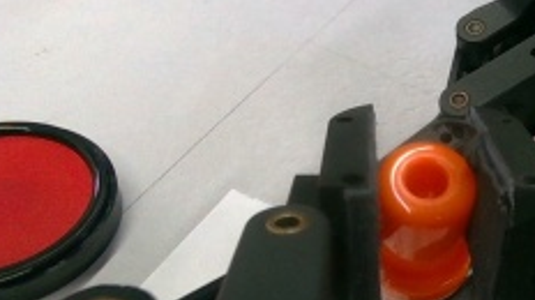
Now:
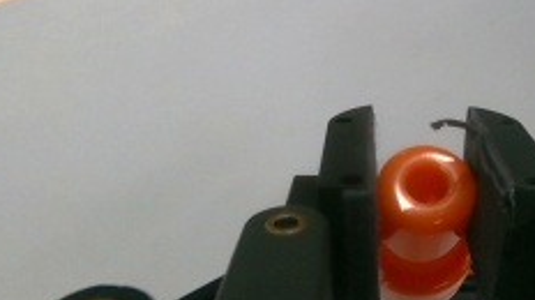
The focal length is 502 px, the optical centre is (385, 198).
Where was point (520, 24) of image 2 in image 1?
out of view
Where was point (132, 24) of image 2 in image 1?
out of view
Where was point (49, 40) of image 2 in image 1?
out of view
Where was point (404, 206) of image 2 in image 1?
moved
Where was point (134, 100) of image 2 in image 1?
out of view
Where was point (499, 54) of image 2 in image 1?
out of view
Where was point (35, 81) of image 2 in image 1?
out of view
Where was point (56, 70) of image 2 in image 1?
out of view
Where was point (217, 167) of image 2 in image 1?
out of view
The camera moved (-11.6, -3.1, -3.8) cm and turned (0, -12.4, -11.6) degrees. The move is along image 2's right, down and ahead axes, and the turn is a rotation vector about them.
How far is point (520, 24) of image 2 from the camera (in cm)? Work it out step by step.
In image 1: out of view, so can't triangulate
Depth: about 34.0 cm
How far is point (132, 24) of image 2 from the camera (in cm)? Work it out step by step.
In image 1: out of view, so can't triangulate
Depth: about 28.2 cm
